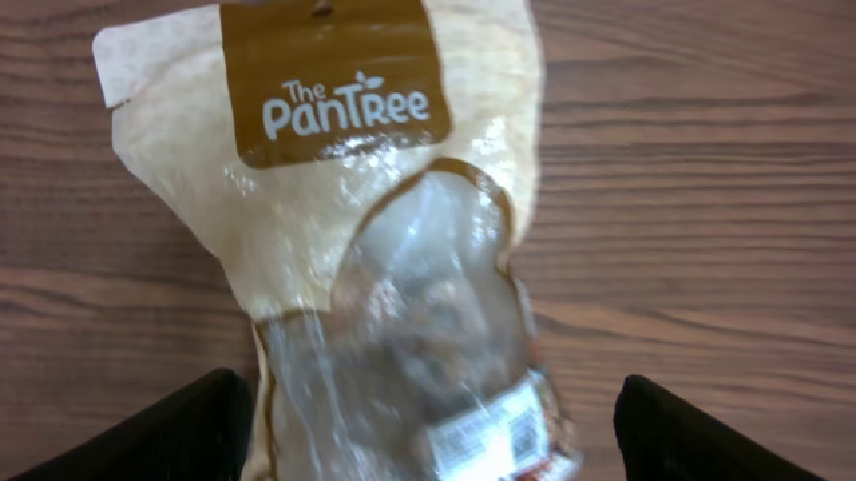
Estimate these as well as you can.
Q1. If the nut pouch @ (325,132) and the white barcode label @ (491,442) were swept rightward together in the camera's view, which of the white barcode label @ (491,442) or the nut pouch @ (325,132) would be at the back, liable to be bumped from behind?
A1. The nut pouch

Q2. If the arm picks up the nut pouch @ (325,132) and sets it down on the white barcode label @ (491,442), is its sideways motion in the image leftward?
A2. No

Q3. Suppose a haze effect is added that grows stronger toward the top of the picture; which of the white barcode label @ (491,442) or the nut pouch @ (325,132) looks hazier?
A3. The nut pouch

